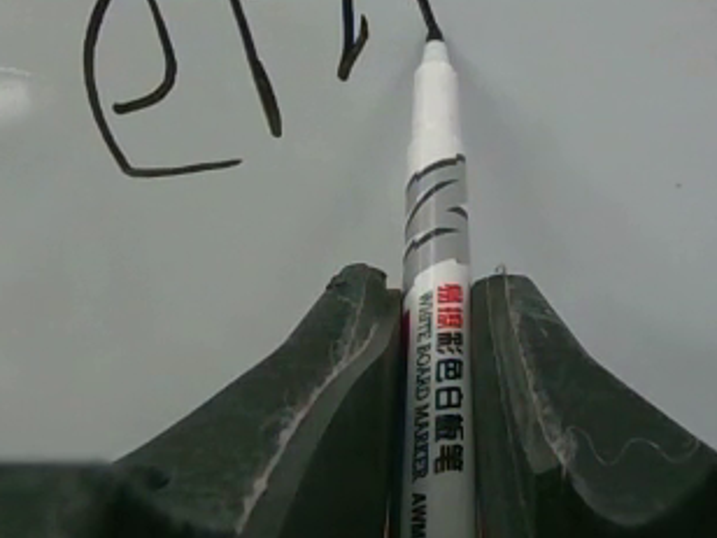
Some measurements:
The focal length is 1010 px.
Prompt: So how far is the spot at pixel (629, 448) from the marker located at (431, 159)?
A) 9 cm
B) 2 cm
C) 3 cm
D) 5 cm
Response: A)

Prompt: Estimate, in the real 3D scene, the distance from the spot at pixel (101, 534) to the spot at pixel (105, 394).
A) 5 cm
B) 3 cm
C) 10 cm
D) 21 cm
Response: D)

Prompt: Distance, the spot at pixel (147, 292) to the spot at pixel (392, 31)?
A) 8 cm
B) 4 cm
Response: A)

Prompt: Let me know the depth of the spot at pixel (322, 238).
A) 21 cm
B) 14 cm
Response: A)

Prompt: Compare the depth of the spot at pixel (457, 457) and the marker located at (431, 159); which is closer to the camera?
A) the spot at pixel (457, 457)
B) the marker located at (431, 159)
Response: A)

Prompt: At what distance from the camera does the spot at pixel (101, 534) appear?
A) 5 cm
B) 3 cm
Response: B)

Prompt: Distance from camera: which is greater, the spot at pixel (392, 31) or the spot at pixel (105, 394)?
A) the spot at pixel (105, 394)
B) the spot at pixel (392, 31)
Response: A)

